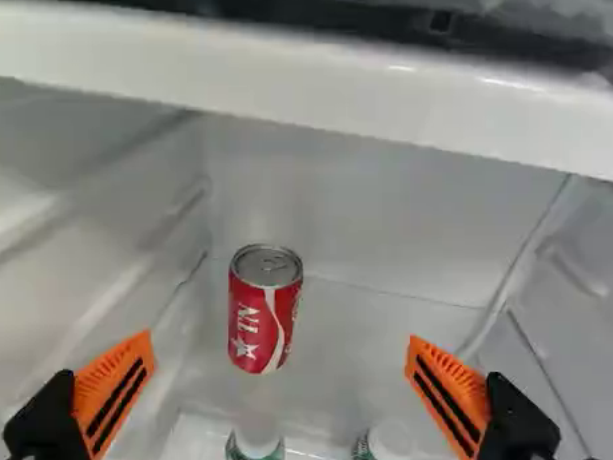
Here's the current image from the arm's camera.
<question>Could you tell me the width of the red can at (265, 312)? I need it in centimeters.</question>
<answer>5.4 centimeters.</answer>
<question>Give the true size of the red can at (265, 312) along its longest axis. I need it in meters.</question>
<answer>0.108 meters.</answer>
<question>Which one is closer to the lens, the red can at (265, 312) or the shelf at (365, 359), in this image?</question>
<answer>The red can.</answer>
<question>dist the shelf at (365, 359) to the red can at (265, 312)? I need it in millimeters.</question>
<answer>278 millimeters.</answer>
